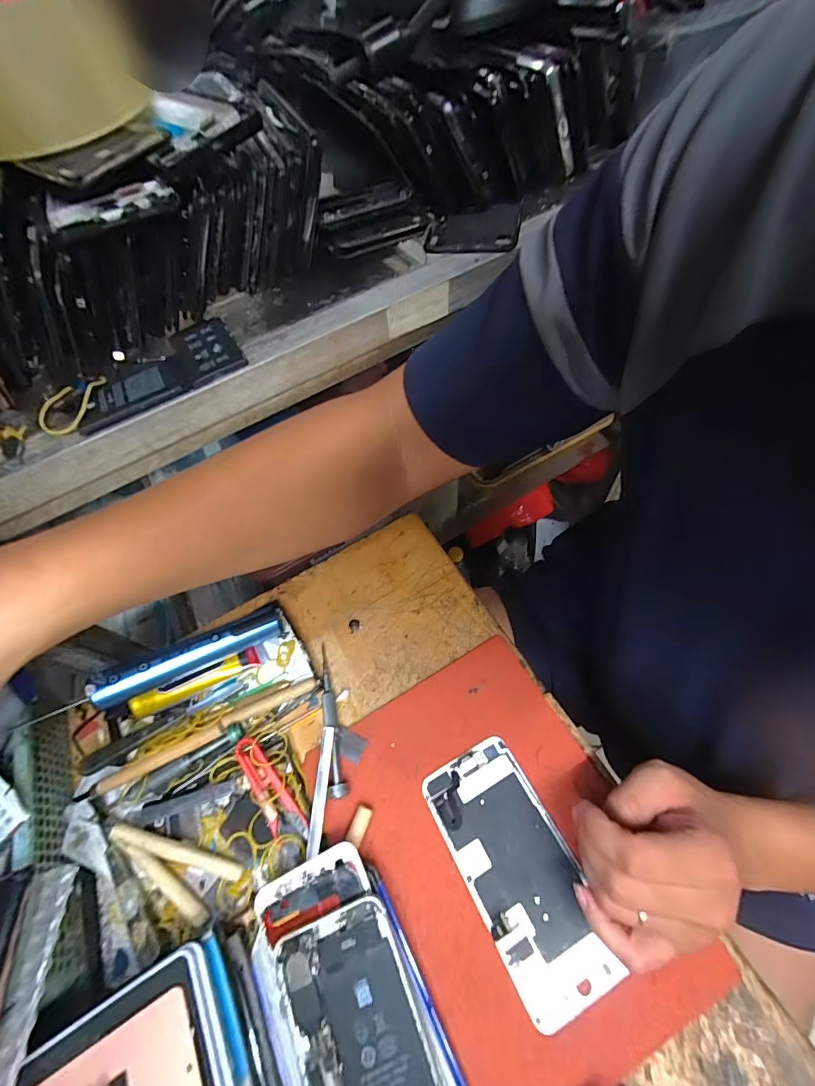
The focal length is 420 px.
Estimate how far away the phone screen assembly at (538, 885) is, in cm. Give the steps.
Edge pixels: (462, 754), (585, 1011)
Physical size across the line of sight ≈ 20.2 cm
Apparent size = sqrt((585 - 462)^2 + (1011 - 754)^2) = 285 px
Distance from the camera = focal length * physical size / apparent size = 420 * 20.2 / 285 = 29.8 cm
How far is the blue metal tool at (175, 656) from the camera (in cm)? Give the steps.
Edge pixels: (88, 702), (283, 619)
Physical size across the line of sight ≈ 19.0 cm
Apparent size = sqrt((283 - 88)^2 + (702 - 619)^2) = 212 px
Distance from the camera = focal length * physical size / apparent size = 420 * 19.0 / 212 = 37.6 cm
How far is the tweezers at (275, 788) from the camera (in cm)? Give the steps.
Edge pixels: (246, 737), (293, 833)
Physical size across the line of sight ≈ 8.5 cm
Apparent size = sqrt((293 - 246)^2 + (833 - 737)^2) = 107 px
Distance from the camera = focal length * physical size / apparent size = 420 * 8.5 / 107 = 33.4 cm
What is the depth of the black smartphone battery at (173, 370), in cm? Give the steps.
Edge pixels: (80, 429), (244, 354)
Physical size across the line of sight ≈ 11.4 cm
Apparent size = sqrt((244 - 80)^2 + (429 - 354)^2) = 180 px
Distance from the camera = focal length * physical size / apparent size = 420 * 11.4 / 180 = 26.6 cm
